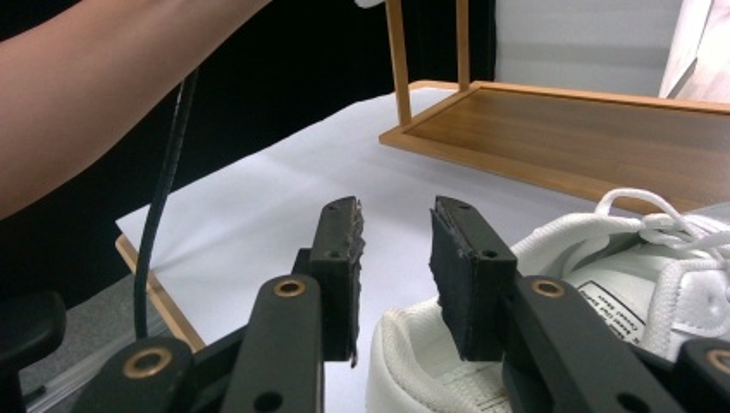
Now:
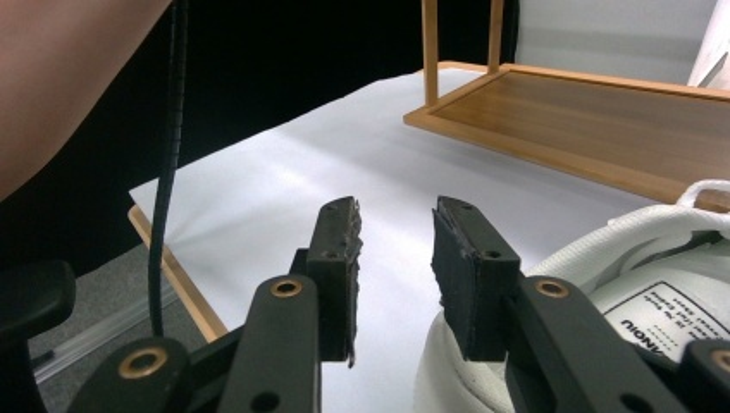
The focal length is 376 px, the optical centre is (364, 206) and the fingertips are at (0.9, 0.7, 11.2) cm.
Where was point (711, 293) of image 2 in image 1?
[631, 289]
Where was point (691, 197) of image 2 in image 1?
[605, 204]
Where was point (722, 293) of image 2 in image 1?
[640, 289]
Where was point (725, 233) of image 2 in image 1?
[642, 234]
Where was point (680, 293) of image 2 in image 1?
[605, 290]
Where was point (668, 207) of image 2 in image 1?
[581, 214]
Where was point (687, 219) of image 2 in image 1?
[597, 224]
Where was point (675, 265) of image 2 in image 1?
[606, 266]
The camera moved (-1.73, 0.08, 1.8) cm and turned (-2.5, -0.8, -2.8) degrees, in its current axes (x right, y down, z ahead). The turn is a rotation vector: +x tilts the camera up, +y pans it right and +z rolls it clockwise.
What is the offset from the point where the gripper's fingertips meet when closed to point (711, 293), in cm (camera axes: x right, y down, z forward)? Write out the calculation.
Match in image 1: (631, 289)
Lens distortion: small
With the camera's turn undone = (631, 289) rotated by (2.5, 0.8, 2.8) degrees = (632, 286)
Shift in x = 632 - 711 = -79 px
Pixels from centre = 632 - 364 = 268 px
Depth = (focal length · move right - pixels from centre · move ahead) / shift = (376 · (-1.73) - 268 · 1.8) / (-79) = (-650.48 - 482.4) / (-79) = -1132.88 / (-79) = 14.3 cm
Right of the camera ≈ 13.4 cm
Down from the camera ≈ 3.4 cm
From the fingertips = (right, down, depth) - fingertips = (13.4, 3.4, 14.3) - (0.9, 0.7, 11.2) = (12.5, 2.7, 3.1) cm
Between the fingers? no
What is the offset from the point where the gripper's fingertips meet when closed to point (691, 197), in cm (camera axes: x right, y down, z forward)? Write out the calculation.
Match in image 1: (605, 204)
Lens distortion: small
With the camera's turn undone = (605, 204) rotated by (2.5, 0.8, 2.8) degrees = (613, 200)
Shift in x = 613 - 691 = -78 px
Pixels from centre = 613 - 364 = 249 px
Depth = (focal length · move right - pixels from centre · move ahead) / shift = (376 · (-1.73) - 249 · 1.8) / (-78) = (-650.48 - 448.2) / (-78) = -1098.68 / (-78) = 14.1 cm
Right of the camera = (x - centre x) · depth / focal length = (691 - 364) · 14.1 / 376 = 12.3 cm
Down from the camera = (y - centre y) · depth / focal length = (197 - 206) · 14.1 / 376 = -0.3 cm
From the fingertips = (right, down, depth) - fingertips = (12.3, -0.3, 14.1) - (0.9, 0.7, 11.2) = (11.4, -1.0, 2.9) cm
Between the fingers? no
